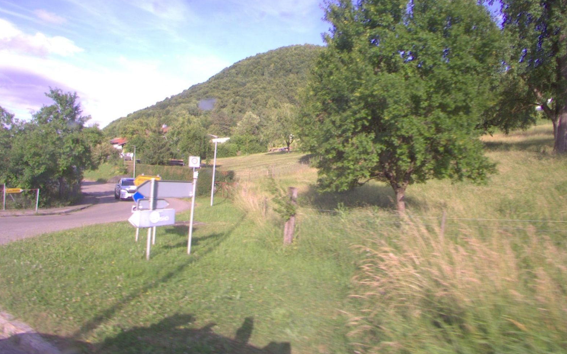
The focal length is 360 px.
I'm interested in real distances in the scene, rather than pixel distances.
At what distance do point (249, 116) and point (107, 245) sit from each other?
7316 centimetres

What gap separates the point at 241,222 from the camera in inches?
540

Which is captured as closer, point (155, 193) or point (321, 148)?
point (155, 193)

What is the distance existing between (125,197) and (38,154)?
7.97 meters

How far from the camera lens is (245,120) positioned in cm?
7859

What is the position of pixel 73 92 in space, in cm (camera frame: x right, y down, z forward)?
(-1238, -481, 2148)

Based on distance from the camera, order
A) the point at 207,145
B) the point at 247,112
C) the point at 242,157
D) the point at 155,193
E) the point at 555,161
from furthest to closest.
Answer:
the point at 247,112
the point at 242,157
the point at 207,145
the point at 555,161
the point at 155,193

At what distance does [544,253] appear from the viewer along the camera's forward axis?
5.77 m

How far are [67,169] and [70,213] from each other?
4097 mm

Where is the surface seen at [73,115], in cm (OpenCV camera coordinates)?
(-1268, -360, 2203)

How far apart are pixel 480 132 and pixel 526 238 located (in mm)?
2603

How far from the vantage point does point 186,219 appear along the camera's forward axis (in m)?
14.6

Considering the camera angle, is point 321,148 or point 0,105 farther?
point 0,105

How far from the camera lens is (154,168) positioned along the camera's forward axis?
39026 mm

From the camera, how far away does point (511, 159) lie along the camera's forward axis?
22140mm

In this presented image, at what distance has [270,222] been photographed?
444 inches

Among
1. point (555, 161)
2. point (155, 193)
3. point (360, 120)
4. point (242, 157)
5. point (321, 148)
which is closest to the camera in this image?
point (155, 193)

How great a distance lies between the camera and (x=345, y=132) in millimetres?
10183

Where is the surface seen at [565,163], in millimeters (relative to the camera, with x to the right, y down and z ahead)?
(14799, -690, 18287)

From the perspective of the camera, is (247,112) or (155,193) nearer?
(155,193)

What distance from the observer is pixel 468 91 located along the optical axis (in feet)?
32.4

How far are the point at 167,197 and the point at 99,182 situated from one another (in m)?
48.3

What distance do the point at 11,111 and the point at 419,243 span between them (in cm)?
2130
